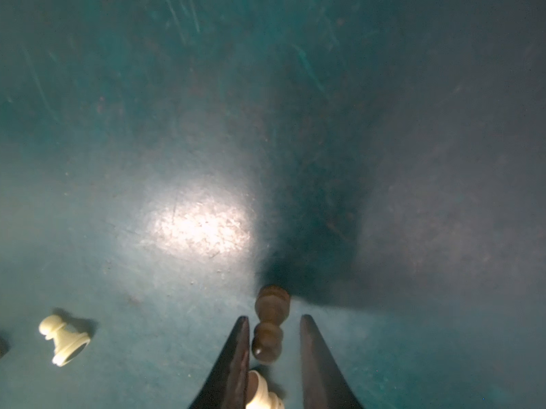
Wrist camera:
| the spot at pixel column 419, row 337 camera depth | 111 mm. |
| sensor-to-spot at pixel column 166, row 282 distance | 114 mm. |
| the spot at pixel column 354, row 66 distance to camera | 78 mm. |
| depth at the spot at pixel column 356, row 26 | 75 mm. |
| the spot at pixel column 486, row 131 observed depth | 81 mm. |
